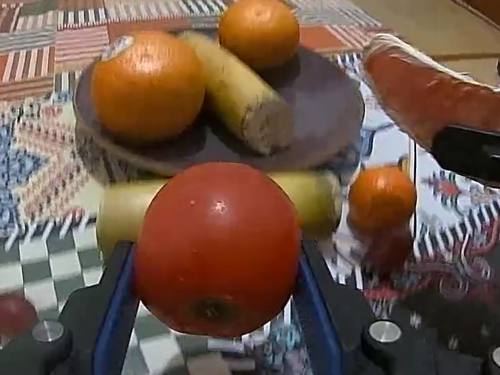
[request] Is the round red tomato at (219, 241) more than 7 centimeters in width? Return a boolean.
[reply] false
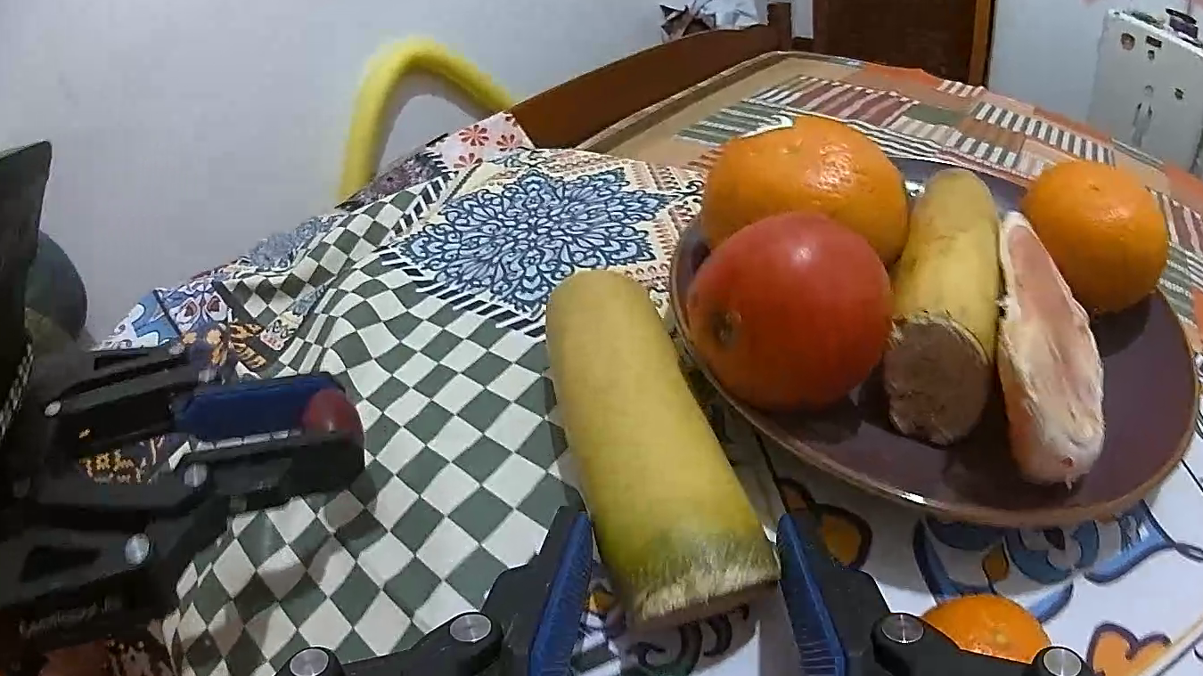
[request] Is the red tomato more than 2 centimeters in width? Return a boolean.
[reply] true
